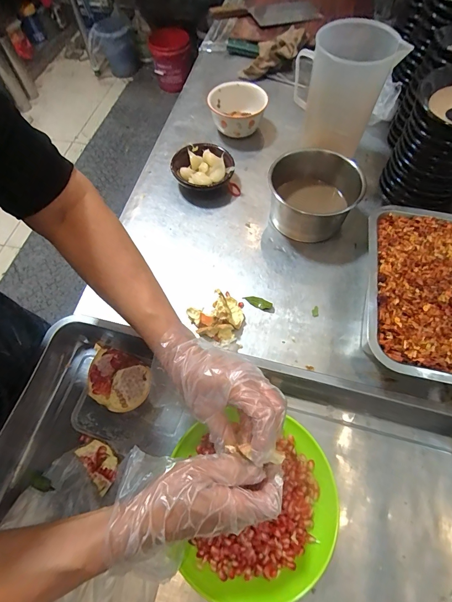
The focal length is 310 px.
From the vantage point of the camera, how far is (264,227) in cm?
58.3

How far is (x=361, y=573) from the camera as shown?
0.34 m

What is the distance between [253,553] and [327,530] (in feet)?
0.28

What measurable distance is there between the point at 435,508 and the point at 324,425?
148 mm

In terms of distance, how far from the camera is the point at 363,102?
1.786ft

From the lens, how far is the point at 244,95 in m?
0.68

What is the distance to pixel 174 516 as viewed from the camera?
9.82 inches

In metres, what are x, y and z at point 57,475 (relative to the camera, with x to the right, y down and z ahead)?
(-0.203, 0.211, 0.379)

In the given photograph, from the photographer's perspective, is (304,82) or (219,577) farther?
(304,82)

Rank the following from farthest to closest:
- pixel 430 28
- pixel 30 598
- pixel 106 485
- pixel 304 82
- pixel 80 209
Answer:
pixel 304 82 → pixel 430 28 → pixel 106 485 → pixel 80 209 → pixel 30 598

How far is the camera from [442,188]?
49.4 centimetres

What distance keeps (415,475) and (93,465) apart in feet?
1.27

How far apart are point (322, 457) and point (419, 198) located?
435 millimetres

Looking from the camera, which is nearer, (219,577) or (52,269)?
(219,577)

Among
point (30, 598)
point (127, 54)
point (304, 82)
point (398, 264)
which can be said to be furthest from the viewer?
point (127, 54)

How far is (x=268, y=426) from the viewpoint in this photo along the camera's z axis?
10.96 inches

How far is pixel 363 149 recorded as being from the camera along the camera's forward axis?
69.8cm

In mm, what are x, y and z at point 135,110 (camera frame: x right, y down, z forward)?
(-561, -1179, 1940)

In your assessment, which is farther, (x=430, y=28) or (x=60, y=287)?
(x=60, y=287)

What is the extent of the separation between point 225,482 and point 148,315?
6.83 inches

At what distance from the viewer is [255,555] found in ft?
1.09

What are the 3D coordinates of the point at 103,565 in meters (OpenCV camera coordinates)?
(-0.093, 0.200, 0.238)

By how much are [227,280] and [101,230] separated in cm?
24.5
